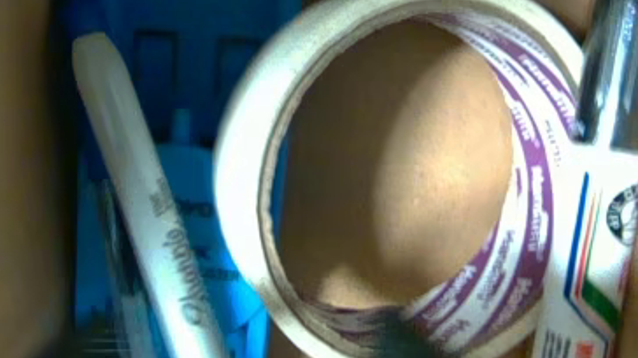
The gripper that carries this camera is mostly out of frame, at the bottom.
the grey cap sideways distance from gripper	Right by 79 millimetres.
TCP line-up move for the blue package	Left by 14 millimetres and up by 41 millimetres.
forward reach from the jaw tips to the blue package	73 millimetres.
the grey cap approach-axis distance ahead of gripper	41 millimetres.
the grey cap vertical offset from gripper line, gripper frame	Up by 41 millimetres.
